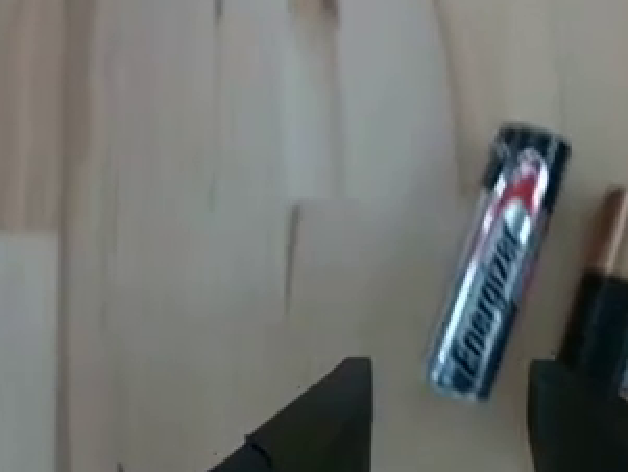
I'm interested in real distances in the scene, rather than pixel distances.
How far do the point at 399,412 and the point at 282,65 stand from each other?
71 mm

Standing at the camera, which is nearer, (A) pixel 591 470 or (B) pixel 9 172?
(A) pixel 591 470

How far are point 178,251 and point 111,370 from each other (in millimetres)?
26

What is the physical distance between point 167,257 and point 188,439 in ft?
0.114

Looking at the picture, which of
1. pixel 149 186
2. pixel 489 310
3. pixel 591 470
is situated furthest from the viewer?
pixel 149 186

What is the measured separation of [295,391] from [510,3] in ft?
0.284

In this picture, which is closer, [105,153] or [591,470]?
[591,470]

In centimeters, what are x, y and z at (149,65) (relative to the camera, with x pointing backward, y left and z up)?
(-13.8, 3.2, 3.3)

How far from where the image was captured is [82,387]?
132mm

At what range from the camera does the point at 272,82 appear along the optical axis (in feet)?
0.442

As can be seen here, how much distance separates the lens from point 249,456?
0.071m

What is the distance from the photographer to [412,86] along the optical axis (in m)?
0.132

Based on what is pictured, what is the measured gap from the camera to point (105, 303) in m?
0.134

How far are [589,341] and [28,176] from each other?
4.34 inches

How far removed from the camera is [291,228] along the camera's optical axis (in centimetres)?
13.2

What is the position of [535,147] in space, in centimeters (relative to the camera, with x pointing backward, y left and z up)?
(-11.6, -3.9, 1.6)

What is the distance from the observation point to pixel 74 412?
0.132 meters

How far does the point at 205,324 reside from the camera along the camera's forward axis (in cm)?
13.1

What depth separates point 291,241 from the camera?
5.17 inches

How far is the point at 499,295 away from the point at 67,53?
0.095m

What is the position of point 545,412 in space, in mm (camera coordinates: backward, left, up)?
(-88, -31, -24)

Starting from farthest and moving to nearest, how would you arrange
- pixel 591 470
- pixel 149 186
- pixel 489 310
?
1. pixel 149 186
2. pixel 489 310
3. pixel 591 470
